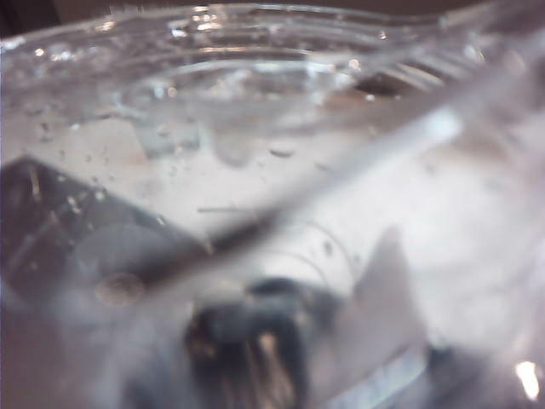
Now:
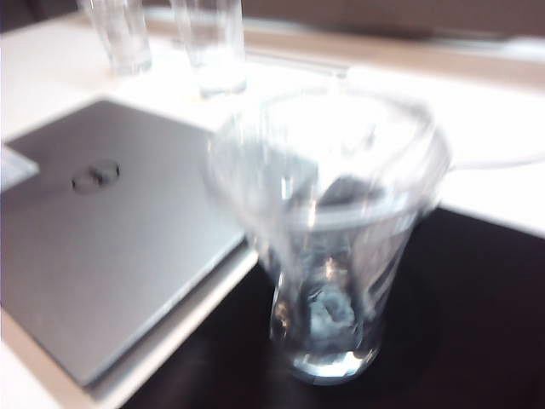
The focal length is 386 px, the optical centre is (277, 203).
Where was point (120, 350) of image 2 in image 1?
out of view
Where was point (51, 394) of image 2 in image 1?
out of view
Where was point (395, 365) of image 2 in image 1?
out of view
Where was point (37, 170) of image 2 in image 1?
out of view
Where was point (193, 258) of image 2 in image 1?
out of view
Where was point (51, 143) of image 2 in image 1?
out of view
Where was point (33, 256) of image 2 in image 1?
out of view
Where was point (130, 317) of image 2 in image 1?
out of view
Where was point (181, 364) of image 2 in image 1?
out of view
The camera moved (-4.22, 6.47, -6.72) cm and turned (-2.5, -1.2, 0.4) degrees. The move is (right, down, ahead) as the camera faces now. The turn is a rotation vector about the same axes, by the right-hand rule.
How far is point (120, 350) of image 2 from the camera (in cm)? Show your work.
Match in image 1: out of view, so can't triangulate
Depth ≈ 20.8 cm
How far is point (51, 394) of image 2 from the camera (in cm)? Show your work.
Match in image 1: out of view, so can't triangulate
Depth ≈ 21.0 cm
